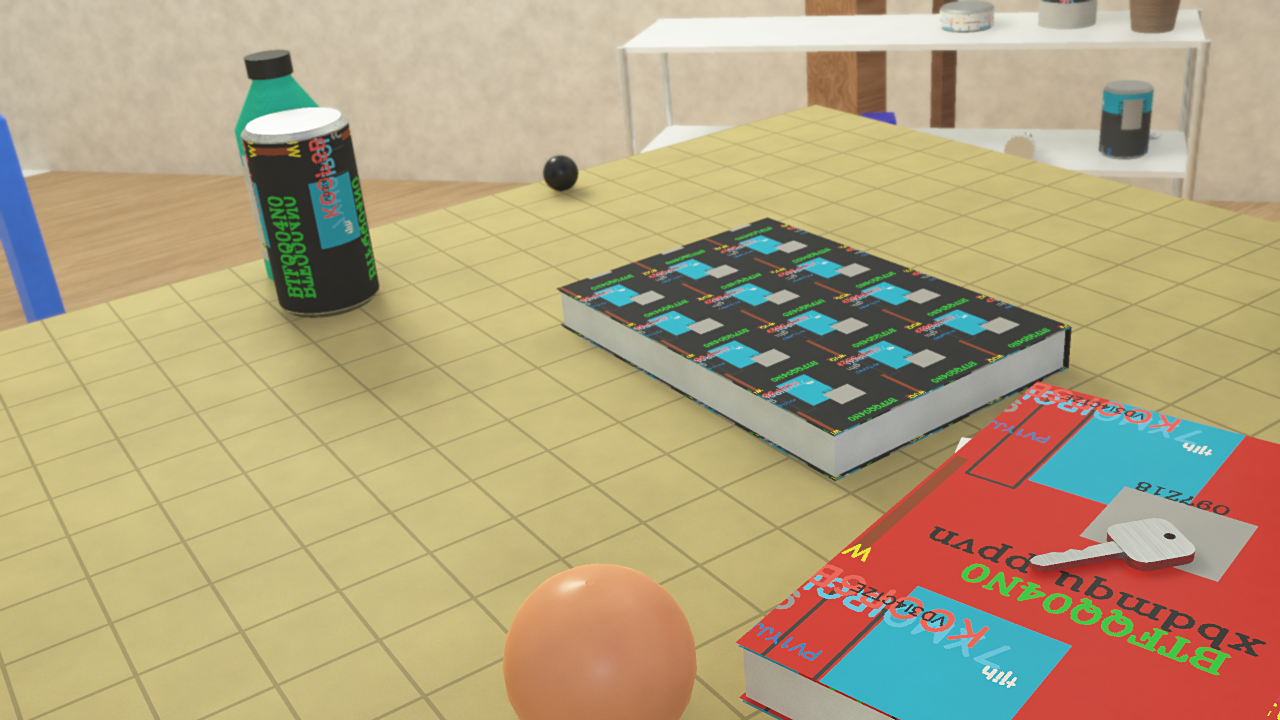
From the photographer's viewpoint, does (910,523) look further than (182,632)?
No

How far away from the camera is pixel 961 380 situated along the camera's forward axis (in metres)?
0.623

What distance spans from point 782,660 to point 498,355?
0.371 meters

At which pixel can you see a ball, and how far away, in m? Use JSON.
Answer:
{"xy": [599, 649], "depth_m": 0.404}

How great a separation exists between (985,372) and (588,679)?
12.30 inches

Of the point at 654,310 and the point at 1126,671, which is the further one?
the point at 654,310

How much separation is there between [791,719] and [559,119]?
12.103 ft

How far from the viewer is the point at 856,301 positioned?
70.9cm

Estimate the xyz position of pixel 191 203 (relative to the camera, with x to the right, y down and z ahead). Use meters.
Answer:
(-1.499, -0.523, 4.231)

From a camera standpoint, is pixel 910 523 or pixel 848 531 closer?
pixel 910 523

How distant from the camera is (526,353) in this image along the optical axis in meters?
0.742

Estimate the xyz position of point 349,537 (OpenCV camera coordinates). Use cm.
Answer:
(-13.3, 8.1, 58.1)

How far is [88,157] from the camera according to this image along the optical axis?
4.660m

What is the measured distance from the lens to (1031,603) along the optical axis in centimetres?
42.6

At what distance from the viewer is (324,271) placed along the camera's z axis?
800 mm

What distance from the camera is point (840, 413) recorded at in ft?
1.954

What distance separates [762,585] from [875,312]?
8.77 inches

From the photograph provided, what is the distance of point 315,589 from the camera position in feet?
1.792
